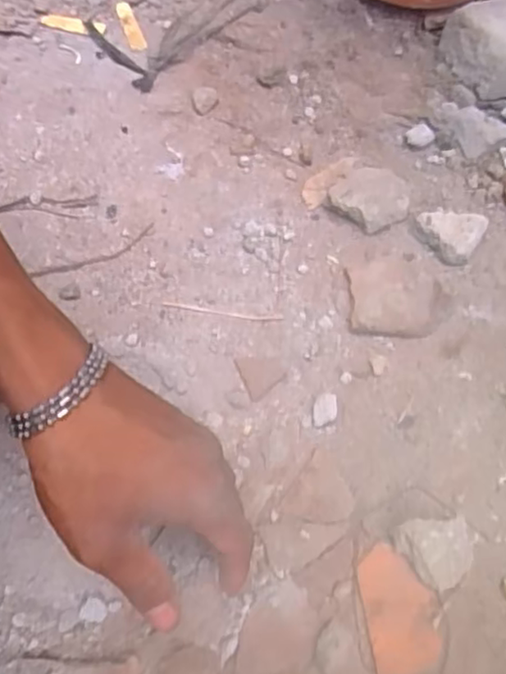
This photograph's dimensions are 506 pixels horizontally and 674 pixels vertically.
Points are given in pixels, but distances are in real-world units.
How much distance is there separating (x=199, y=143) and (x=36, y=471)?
1.082 ft

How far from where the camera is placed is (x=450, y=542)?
379 mm

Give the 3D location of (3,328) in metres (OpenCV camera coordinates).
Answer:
(-0.104, -0.004, 0.276)

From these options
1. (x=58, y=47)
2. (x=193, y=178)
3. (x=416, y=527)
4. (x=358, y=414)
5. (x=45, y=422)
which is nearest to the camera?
(x=45, y=422)

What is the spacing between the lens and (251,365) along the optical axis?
46.0cm

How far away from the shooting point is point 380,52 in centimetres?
55.8

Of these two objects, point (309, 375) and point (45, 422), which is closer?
point (45, 422)

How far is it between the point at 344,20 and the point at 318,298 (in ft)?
0.937

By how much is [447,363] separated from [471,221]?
0.368 ft

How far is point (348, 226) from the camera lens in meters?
0.491

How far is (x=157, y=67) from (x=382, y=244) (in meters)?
0.259

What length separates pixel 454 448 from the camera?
421mm

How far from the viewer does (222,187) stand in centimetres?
51.2

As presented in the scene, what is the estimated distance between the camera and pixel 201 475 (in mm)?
311

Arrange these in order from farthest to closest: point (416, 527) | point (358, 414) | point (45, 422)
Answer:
point (358, 414) → point (416, 527) → point (45, 422)

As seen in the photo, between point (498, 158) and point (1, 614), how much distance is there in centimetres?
48.0

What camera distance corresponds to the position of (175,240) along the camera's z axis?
0.497 metres

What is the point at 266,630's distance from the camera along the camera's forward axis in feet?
1.298

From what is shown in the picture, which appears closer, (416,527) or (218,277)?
(416,527)

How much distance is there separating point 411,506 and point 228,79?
38.7 cm

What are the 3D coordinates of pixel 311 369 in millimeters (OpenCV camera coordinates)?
(42, 23, 460)

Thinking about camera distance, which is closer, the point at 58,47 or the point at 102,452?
the point at 102,452

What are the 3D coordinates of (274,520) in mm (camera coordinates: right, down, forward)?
(14, 118, 420)
